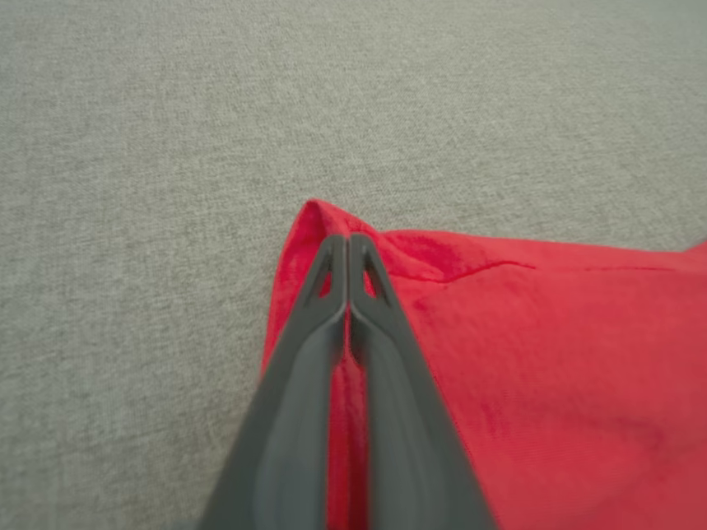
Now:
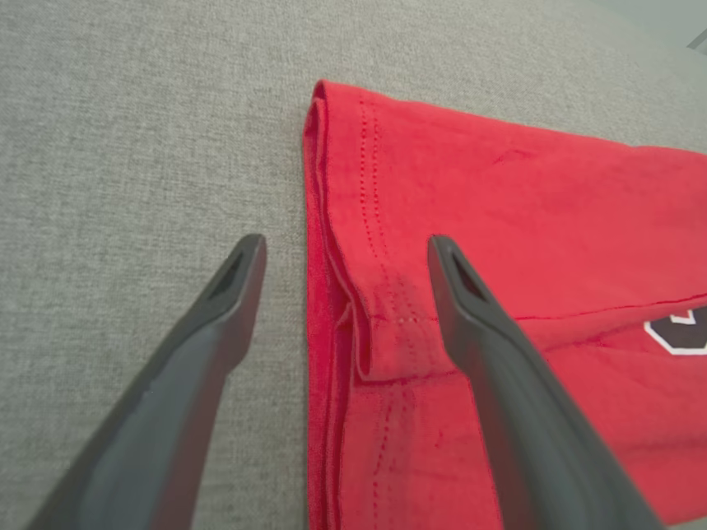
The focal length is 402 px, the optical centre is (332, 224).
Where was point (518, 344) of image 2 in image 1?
on the gripper
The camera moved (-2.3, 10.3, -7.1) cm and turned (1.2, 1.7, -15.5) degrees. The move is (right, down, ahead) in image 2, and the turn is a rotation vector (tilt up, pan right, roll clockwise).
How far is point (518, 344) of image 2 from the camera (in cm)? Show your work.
In image 1: it moves with the camera, so can't triangulate
Depth by eye ≈ 7.2 cm
